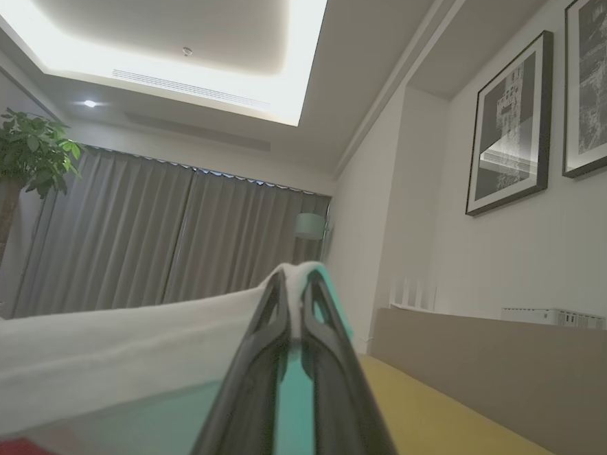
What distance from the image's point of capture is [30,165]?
266.9cm

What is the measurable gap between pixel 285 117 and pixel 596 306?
2.55 meters

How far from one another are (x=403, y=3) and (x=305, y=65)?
0.77 metres

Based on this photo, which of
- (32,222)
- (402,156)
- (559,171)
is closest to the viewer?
(559,171)

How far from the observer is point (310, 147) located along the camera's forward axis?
132.87 inches

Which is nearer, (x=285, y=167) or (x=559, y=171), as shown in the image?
(x=559, y=171)

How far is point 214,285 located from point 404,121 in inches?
96.61

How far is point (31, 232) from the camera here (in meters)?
3.30

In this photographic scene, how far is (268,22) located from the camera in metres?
2.09

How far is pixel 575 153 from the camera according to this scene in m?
1.02

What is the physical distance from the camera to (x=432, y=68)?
1829 mm

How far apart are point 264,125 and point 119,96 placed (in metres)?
1.40

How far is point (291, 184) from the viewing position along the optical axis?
3.76 metres

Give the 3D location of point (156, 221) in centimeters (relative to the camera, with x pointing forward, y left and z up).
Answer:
(354.0, 155.4, 6.3)

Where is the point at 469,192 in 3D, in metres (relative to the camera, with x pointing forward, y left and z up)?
(1.550, -0.742, 0.155)

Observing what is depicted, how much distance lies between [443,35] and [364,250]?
117.3 cm

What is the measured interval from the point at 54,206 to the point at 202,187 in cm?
152.3

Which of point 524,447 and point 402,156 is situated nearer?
point 524,447

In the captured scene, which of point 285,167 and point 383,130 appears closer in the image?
point 383,130

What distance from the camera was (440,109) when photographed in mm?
2001

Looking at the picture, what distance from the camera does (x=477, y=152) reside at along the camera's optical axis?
1.56 m

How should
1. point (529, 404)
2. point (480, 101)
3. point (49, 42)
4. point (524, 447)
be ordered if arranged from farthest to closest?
point (49, 42) > point (480, 101) > point (529, 404) > point (524, 447)

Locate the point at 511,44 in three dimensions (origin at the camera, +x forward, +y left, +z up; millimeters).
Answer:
(1518, -899, 788)
